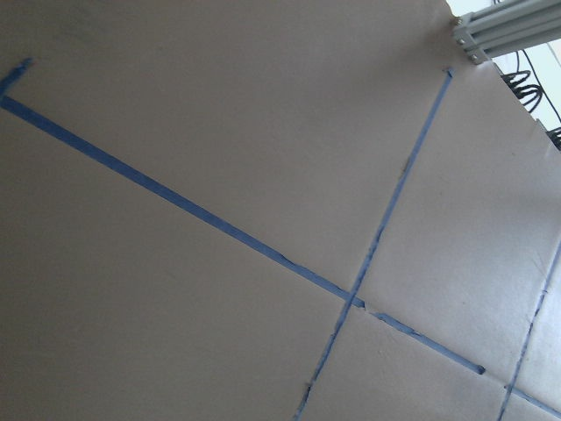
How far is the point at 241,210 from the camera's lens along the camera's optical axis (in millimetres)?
409

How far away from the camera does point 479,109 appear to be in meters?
0.59

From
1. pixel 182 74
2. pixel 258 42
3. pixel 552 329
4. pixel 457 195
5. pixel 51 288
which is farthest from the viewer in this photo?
pixel 552 329

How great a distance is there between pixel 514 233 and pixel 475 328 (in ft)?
0.54

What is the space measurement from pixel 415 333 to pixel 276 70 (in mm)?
378

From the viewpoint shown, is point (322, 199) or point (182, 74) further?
point (322, 199)

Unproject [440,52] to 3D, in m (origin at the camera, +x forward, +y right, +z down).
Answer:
(0.539, 0.211, -0.213)

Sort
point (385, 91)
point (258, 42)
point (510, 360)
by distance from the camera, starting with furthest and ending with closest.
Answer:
point (510, 360) > point (385, 91) > point (258, 42)

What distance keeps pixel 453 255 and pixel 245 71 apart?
1.255ft

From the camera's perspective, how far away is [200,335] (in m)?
0.39

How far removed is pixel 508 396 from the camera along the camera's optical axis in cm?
66.1

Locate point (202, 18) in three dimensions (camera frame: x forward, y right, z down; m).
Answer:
(0.380, -0.073, -0.181)

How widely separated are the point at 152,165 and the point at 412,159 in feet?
1.07

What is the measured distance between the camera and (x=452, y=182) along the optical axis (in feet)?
1.85

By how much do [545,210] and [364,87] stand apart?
43.3 cm

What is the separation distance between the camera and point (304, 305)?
1.482 feet

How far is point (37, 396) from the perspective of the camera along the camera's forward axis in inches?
12.87

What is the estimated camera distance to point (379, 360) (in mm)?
512

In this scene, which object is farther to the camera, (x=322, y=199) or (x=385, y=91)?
(x=385, y=91)

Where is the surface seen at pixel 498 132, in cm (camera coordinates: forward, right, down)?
(61.2, 32.7, -12.0)

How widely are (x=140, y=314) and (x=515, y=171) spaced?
1.922 feet

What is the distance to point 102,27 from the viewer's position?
1.108ft

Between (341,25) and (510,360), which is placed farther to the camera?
(510,360)
